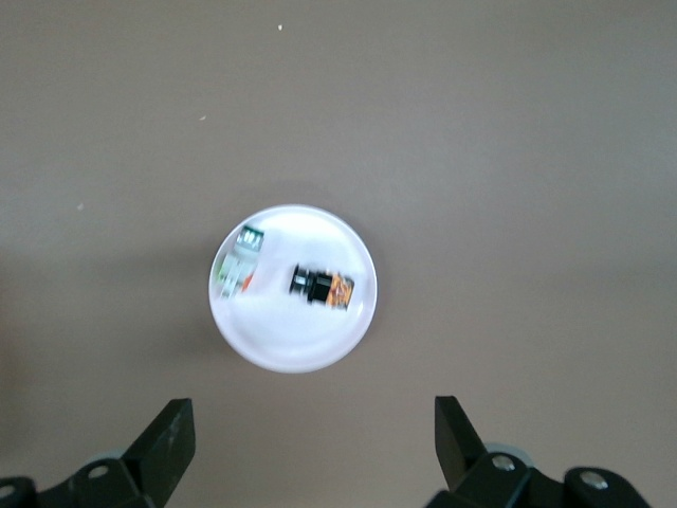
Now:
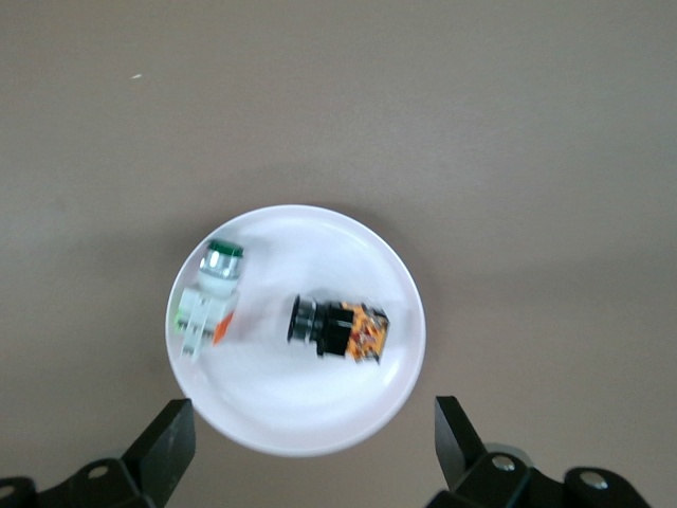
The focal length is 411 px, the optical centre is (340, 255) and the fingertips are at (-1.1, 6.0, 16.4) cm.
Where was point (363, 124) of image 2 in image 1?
[345, 158]
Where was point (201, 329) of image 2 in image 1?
[235, 281]
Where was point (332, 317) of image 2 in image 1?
[318, 279]
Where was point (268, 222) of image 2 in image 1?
[280, 216]
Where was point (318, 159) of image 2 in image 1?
[315, 178]
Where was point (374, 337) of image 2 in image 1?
[345, 292]
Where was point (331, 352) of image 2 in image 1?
[317, 299]
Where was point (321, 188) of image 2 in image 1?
[315, 197]
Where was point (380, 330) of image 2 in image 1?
[348, 289]
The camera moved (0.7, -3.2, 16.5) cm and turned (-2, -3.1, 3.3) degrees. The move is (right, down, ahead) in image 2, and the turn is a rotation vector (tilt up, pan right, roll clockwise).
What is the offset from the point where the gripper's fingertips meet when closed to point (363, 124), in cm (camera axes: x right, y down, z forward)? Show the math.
Match in image 1: (345, 158)
Lens distortion: small
With the camera's turn undone = (345, 158) rotated by (2, 3.1, -3.3) degrees = (361, 142)
Shift in y = 142 - 124 = 18 px
Pixels from centre = 142 - 255 = -113 px
Depth = (focal length * move down - pixels from centre * move ahead) / shift = (411 * (-3.2) - (-113) * 16.5) / 18 = (-1315.2 - (-1864.5)) / 18 = 549.3 / 18 = 30.5 cm
Right of the camera = (x - centre x) * depth / focal length = (363 - 340) * 30.5 / 411 = 1.7 cm
Down from the camera = (y - centre y) * depth / focal length = (124 - 255) * 30.5 / 411 = -9.7 cm
From the fingertips = (right, down, depth) - fingertips = (1.7, -9.7, 30.5) - (-1.1, 6.0, 16.4) = (2.8, -15.7, 14.1) cm
Between the fingers? no
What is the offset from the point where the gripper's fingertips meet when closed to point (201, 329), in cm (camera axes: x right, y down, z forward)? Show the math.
Match in image 1: (235, 281)
Lens distortion: small
With the camera's turn undone = (235, 281) rotated by (2, 3.1, -3.3) degrees = (260, 272)
Shift in x = 260 - 201 = 59 px
Pixels from centre = 260 - 340 = -80 px
Depth = (focal length * move right - pixels from centre * move ahead) / shift = (411 * 0.7 - (-80) * 16.5) / 59 = (287.7 - (-1320)) / 59 = 1607.7 / 59 = 27.2 cm
Right of the camera = (x - centre x) * depth / focal length = (201 - 340) * 27.2 / 411 = -9.2 cm
Down from the camera = (y - centre y) * depth / focal length = (329 - 255) * 27.2 / 411 = 4.9 cm
From the fingertips = (right, down, depth) - fingertips = (-9.2, 4.9, 27.2) - (-1.1, 6.0, 16.4) = (-8.1, -1.1, 10.8) cm
Between the fingers? no
